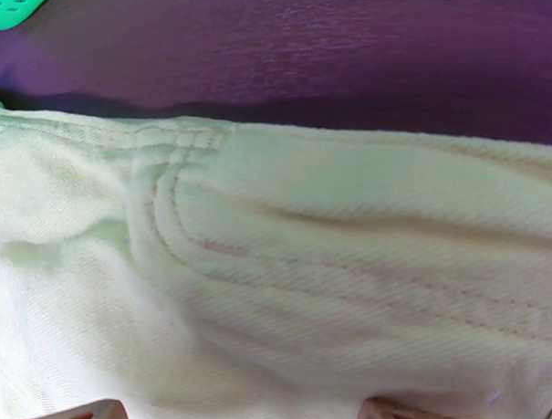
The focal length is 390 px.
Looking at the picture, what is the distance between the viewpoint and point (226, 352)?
98 mm

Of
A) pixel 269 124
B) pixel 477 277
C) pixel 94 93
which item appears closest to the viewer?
pixel 477 277

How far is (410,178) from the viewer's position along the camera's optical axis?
0.281 feet

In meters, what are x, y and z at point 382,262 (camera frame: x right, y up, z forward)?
(0.024, -0.012, 0.084)

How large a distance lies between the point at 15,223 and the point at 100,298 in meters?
0.06

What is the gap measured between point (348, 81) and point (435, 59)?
0.03m

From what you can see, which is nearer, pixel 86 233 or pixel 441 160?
pixel 441 160

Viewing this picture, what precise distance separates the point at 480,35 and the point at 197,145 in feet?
0.28

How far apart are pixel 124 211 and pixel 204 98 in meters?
0.04

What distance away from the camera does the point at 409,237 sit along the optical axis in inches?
3.33

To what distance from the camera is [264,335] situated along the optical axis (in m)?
0.09

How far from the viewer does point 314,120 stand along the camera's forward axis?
0.10 m

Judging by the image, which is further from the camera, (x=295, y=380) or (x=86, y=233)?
(x=86, y=233)

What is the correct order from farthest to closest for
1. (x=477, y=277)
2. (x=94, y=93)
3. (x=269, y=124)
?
(x=94, y=93), (x=269, y=124), (x=477, y=277)

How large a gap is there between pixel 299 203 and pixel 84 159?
76 millimetres

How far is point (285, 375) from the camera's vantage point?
9.2 cm

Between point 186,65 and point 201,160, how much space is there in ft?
0.12

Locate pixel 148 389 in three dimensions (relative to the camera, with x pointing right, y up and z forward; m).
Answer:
(-0.039, -0.056, 0.105)

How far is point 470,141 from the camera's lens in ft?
0.27

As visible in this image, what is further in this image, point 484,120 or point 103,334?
point 103,334

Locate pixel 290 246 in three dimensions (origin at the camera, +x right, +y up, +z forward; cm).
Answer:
(0.3, -0.9, 9.2)

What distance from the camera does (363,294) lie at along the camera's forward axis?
8.5 centimetres

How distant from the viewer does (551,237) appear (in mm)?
72
